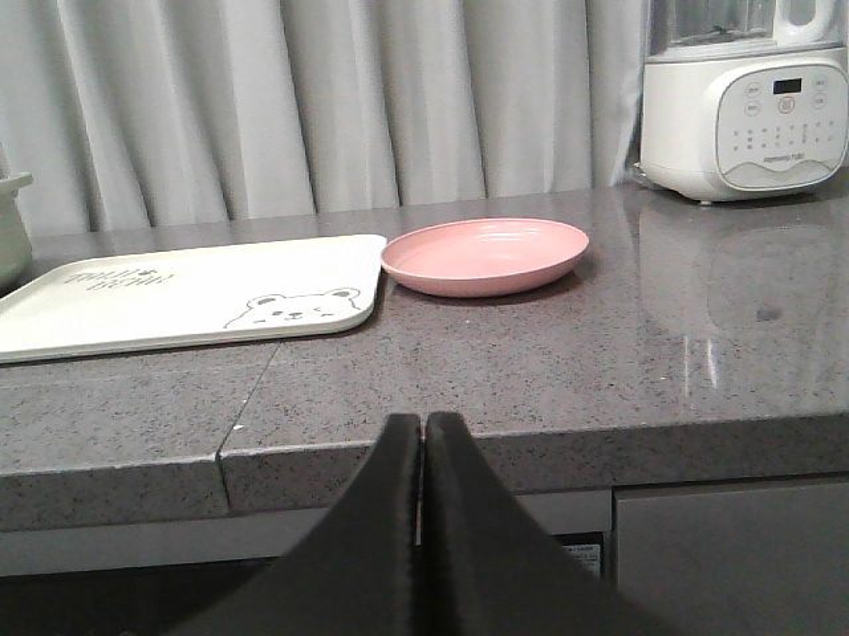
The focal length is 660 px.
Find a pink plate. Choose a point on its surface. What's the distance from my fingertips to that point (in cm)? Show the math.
Where the fingertips would meet: pixel (423, 461), depth ≈ 12.0 cm
Pink plate: pixel (479, 257), depth ≈ 66.9 cm
Ahead = object depth − fingertip depth = 66.9 − 12.0 = 54.9 cm
Right of the fingertips ≈ 5.7 cm
Down from the fingertips ≈ -7.1 cm
Distance = √(ahead² + right² + down²) = √(54.9² + 5.7² + (-7.1)²) = 55.6 cm
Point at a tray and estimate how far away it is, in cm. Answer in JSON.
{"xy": [308, 285], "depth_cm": 63.7}
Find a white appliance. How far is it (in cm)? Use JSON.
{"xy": [747, 86], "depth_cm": 71.3}
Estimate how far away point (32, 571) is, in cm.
42.6
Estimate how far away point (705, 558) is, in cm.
41.1
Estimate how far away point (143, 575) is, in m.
0.428
